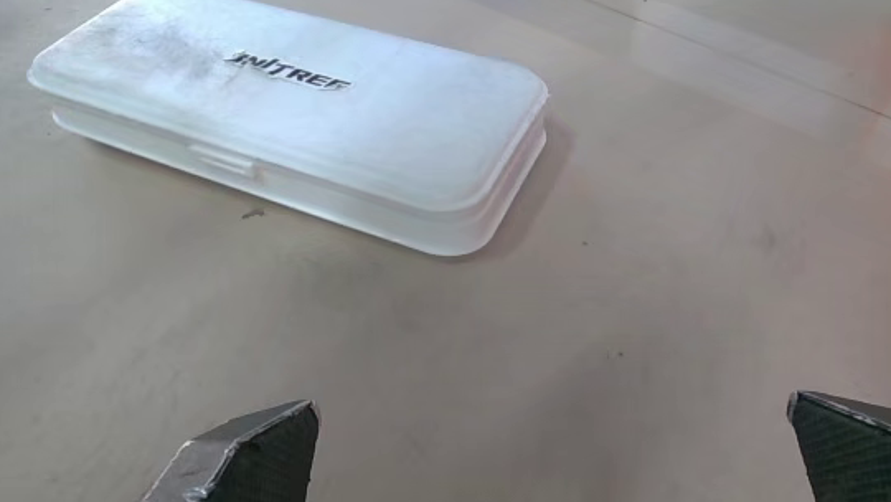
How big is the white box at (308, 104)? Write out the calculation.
Real size ≈ 15.6 cm
Endpoints: (78, 29), (524, 175)
Size in pixels = √((524 − 78)² + (175 − 29)²) = 469 px
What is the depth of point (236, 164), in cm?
19.8
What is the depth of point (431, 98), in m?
0.201
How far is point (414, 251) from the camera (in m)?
0.194
